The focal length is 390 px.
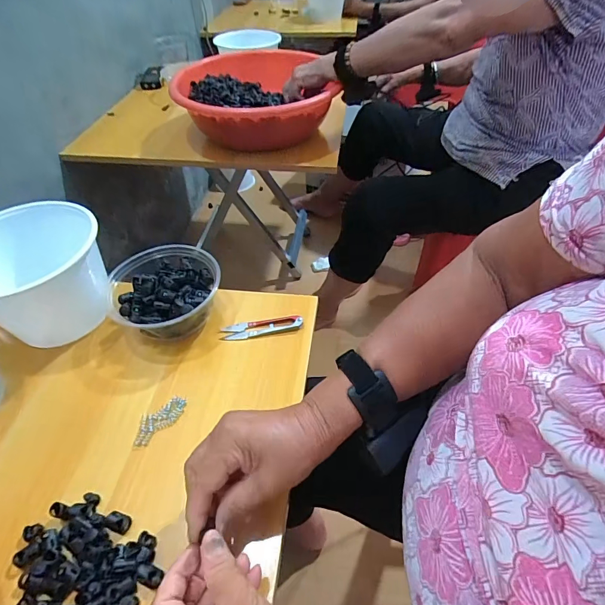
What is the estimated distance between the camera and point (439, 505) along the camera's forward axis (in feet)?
0.911

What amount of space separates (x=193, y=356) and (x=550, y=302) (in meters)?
0.364

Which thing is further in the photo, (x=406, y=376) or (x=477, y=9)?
(x=477, y=9)

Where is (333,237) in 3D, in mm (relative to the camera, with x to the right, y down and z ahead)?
(112, -234, 1384)

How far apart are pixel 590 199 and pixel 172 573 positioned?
0.370 metres

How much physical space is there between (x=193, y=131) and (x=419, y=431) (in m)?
0.725

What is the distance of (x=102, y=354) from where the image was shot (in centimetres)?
46.3

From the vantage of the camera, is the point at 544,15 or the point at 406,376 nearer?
the point at 406,376

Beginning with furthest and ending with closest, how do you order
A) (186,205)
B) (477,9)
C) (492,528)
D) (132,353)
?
1. (186,205)
2. (477,9)
3. (132,353)
4. (492,528)

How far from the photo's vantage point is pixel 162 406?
1.358ft

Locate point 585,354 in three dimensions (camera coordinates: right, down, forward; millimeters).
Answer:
(139, 25, 190)

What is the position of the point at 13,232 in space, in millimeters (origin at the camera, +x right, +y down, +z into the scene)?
(-318, -77, 427)

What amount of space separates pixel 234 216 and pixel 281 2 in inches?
34.69

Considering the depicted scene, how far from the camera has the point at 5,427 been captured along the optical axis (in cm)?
40.2

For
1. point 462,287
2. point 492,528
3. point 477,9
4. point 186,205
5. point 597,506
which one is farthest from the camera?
point 186,205

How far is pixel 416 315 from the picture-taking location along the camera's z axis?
341 millimetres

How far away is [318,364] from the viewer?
39.10 inches

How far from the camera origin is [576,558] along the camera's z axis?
0.177m

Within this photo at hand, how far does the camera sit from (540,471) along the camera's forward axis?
20.0 centimetres

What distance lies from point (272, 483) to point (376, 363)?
0.429 feet

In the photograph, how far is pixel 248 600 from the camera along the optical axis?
25.4 centimetres

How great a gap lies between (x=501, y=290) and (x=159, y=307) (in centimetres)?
35.3

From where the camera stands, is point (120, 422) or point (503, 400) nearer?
point (503, 400)
